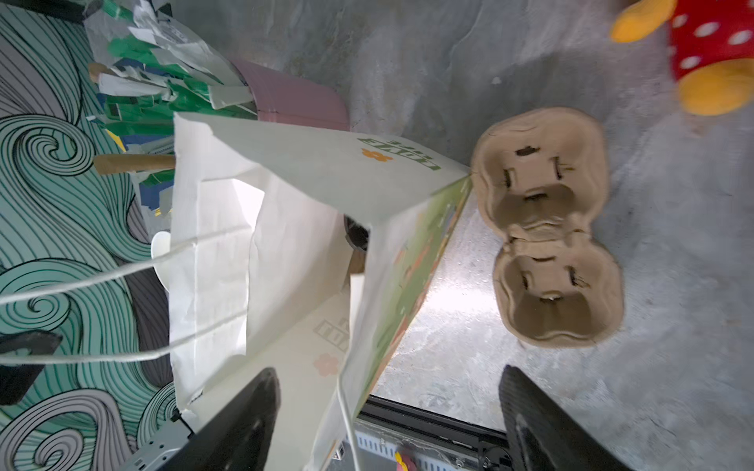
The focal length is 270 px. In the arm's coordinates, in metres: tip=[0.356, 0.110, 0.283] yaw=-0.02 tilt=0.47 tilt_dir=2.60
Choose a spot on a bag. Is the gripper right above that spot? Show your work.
Bag: at (249, 188)
Spot straight below the gripper: (471, 223)
Gap right in the picture ≈ -0.120 m
Gap up in the picture ≈ 0.056 m
Picture right, in the arm's axes = (cos(yaw), sin(yaw)) = (cos(-0.02), sin(-0.02)) = (1.000, -0.020)
Picture up, in the arm's axes = (-sin(yaw), cos(yaw)) = (0.020, 1.000)
Move = gap right · picture right + gap up · picture up = -0.120 · (1.000, -0.020) + 0.056 · (0.020, 1.000) = (-0.119, 0.058) m
New position = tip + move = (0.356, 0.110) + (-0.119, 0.058) = (0.237, 0.168) m
Distance to move = √((-0.119)² + 0.058²) = 0.132 m
Lined up (within 0.02 m)? 0.132 ≥ 0.02, so no
